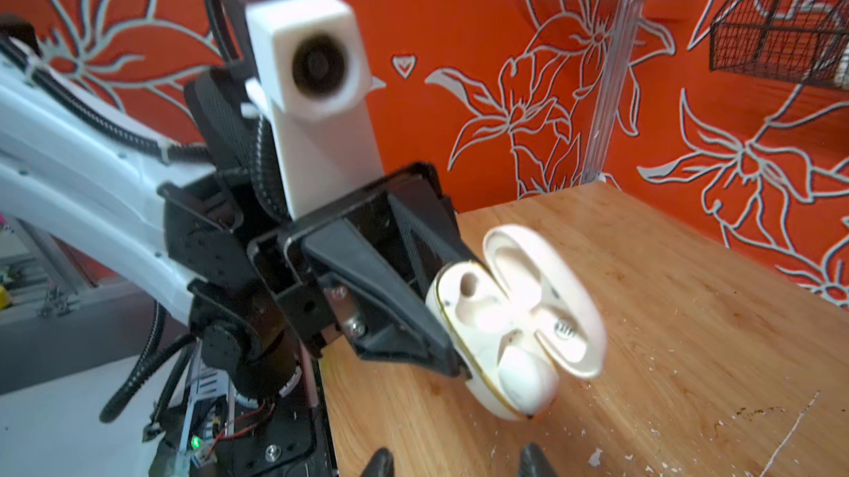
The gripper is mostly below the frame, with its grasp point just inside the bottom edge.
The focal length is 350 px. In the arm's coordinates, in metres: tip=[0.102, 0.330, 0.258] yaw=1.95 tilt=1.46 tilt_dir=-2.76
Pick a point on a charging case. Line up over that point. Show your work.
Charging case: at (518, 314)
Where the gripper would land: below the picture
Error right in the picture ≈ 0.023 m
Error up in the picture ≈ 0.038 m
Picture right, in the arm's axes = (cos(yaw), sin(yaw)) = (cos(1.95), sin(1.95)) = (-0.370, 0.929)
Picture up, in the arm's axes = (-sin(yaw), cos(yaw)) = (-0.929, -0.370)
Move = error right × picture right + error up × picture up = 0.023 × (-0.370, 0.929) + 0.038 × (-0.929, -0.370) = (-0.044, 0.007) m
New position = tip + move = (0.102, 0.330) + (-0.044, 0.007) = (0.058, 0.337) m
Distance to move = √((-0.044)² + 0.007²) = 0.045 m
Lined up before moving (within 0.02 m)? 0.045 ≥ 0.02, so no
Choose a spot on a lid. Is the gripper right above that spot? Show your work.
Lid: at (546, 293)
Where the gripper would land: below the picture
Error right in the picture ≈ 0.031 m
Error up in the picture ≈ 0.039 m
Picture right, in the arm's axes = (cos(yaw), sin(yaw)) = (cos(1.95), sin(1.95)) = (-0.370, 0.929)
Picture up, in the arm's axes = (-sin(yaw), cos(yaw)) = (-0.929, -0.370)
Move = error right × picture right + error up × picture up = 0.031 × (-0.370, 0.929) + 0.039 × (-0.929, -0.370) = (-0.048, 0.014) m
New position = tip + move = (0.102, 0.330) + (-0.048, 0.014) = (0.054, 0.344) m
Distance to move = √((-0.048)² + 0.014²) = 0.050 m
Lined up (within 0.02 m)? 0.050 ≥ 0.02, so no
